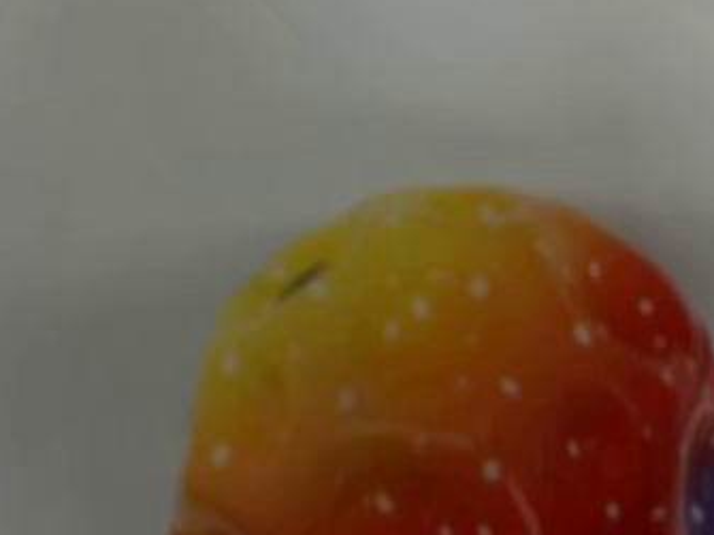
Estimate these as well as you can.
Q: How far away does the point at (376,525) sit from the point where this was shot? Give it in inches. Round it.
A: Approx. 5 in
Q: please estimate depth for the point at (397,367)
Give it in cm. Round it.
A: Approx. 14 cm
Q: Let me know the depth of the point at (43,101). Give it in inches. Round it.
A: Approx. 8 in
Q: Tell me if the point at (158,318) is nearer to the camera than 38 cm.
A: Yep
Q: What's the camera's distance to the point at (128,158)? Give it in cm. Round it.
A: Approx. 21 cm
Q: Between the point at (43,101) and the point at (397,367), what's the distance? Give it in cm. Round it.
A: Approx. 10 cm
